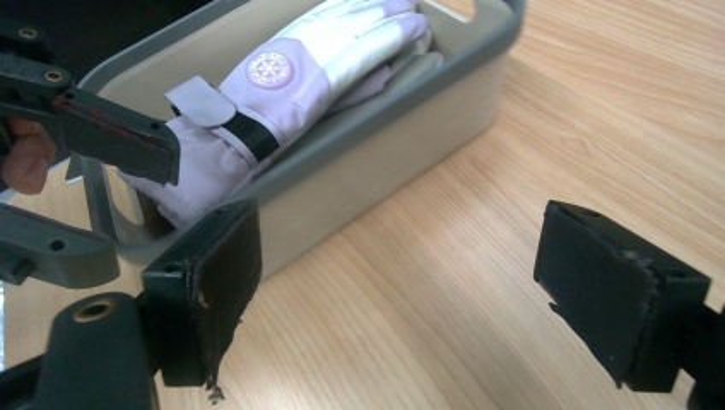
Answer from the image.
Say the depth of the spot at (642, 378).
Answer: Looks like 6.9 centimeters.
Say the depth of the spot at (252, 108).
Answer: Looks like 22.2 centimeters.
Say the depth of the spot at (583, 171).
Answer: Looks like 24.0 centimeters.
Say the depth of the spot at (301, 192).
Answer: Looks like 19.8 centimeters.
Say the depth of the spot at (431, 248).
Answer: Looks like 23.5 centimeters.
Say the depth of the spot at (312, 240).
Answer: Looks like 24.2 centimeters.
